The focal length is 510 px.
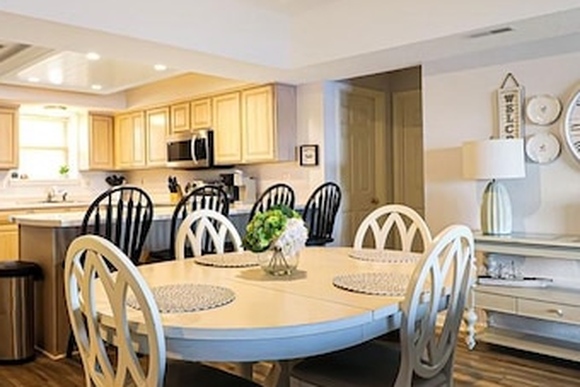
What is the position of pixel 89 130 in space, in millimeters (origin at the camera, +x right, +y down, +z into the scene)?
(-2731, -857, 6630)

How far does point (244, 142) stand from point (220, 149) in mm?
376

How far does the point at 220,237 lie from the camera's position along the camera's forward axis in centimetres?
289

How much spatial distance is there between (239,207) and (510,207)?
81.9 inches

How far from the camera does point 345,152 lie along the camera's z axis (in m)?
5.29

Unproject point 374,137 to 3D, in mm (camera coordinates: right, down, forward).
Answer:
(897, -624, 5788)

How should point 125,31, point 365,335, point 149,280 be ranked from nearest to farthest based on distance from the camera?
point 365,335 → point 149,280 → point 125,31

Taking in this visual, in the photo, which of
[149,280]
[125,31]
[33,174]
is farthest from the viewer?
[33,174]

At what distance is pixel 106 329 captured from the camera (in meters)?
1.56

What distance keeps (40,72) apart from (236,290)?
408 cm

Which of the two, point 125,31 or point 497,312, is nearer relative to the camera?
point 125,31

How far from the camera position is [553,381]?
3198mm

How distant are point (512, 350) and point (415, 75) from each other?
3.23m

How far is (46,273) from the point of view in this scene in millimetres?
3258

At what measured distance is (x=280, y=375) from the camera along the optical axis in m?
2.20

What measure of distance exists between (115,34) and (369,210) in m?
3.44

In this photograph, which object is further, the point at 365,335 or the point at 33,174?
the point at 33,174

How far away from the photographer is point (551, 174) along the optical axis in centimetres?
374

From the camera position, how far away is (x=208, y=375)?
1805 millimetres

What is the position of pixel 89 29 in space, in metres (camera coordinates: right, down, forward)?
(-1.21, -0.98, 2.92)

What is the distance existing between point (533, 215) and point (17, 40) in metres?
3.68

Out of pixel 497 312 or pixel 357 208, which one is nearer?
pixel 497 312

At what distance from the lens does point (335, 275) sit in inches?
87.9
